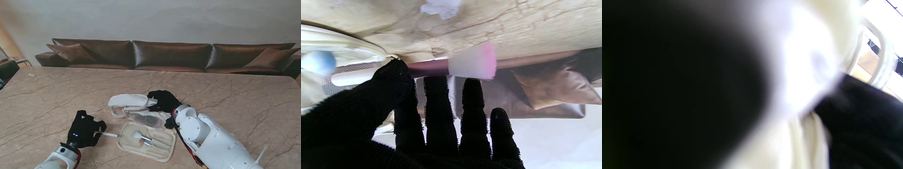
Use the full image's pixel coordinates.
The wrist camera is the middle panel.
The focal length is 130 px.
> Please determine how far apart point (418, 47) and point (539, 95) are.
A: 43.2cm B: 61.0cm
A
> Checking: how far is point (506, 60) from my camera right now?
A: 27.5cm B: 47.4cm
B
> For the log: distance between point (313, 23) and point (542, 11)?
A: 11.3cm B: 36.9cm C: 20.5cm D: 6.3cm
C
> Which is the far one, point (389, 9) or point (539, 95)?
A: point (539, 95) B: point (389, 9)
A
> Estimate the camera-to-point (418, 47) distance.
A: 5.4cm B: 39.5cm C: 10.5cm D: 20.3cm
D
